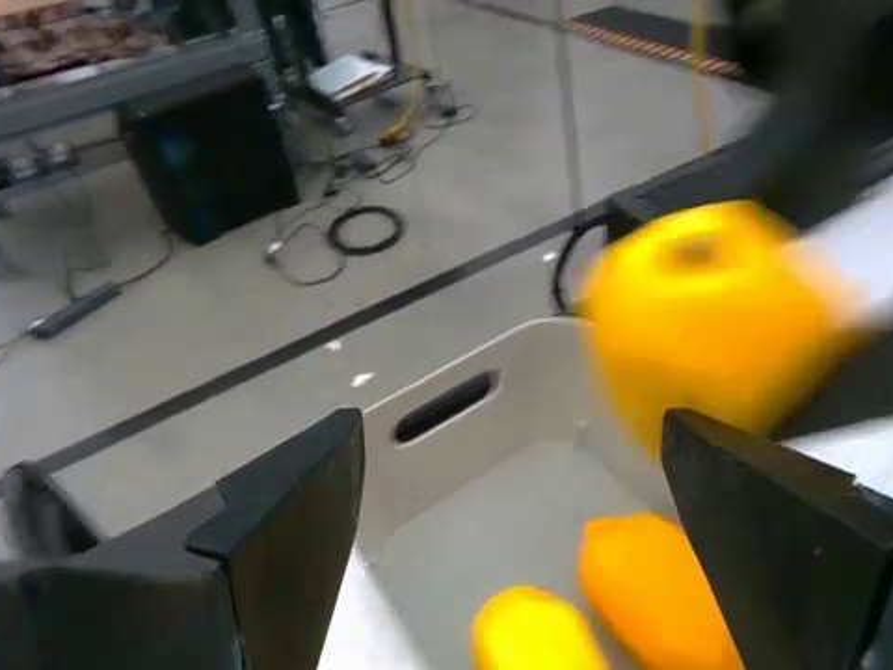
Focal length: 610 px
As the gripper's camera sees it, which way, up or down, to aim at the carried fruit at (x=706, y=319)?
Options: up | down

up

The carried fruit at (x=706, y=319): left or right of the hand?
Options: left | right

right

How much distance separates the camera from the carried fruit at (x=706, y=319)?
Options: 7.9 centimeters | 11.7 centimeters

11.7 centimeters

